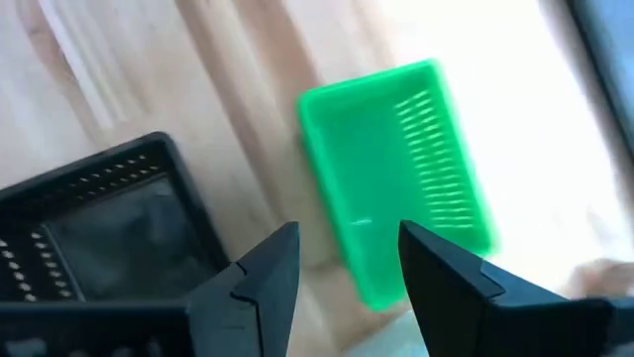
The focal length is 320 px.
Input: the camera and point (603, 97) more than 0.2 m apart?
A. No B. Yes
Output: B
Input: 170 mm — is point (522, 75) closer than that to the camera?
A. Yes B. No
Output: B
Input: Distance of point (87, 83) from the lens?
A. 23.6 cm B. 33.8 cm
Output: A
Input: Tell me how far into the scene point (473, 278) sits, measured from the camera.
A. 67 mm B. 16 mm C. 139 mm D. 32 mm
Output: A
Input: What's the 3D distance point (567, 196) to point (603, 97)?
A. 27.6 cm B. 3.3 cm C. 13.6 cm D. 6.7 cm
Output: C
